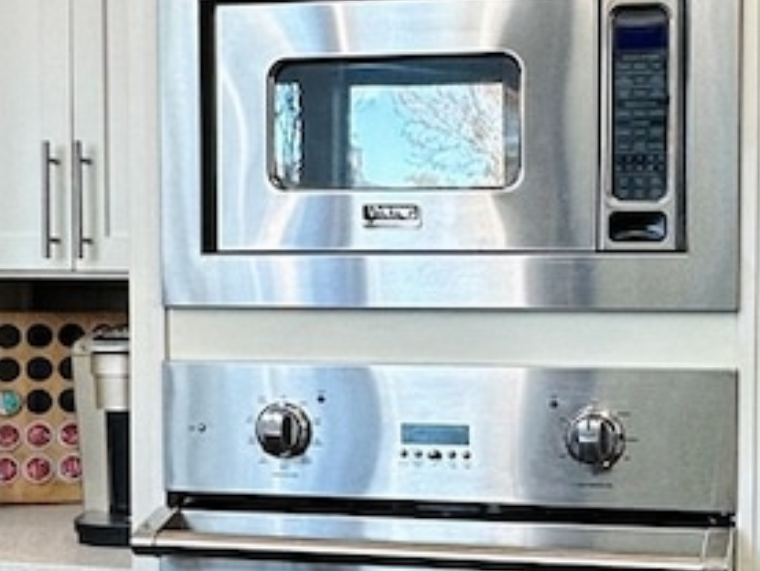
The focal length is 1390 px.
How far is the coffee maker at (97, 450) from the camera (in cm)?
220.3
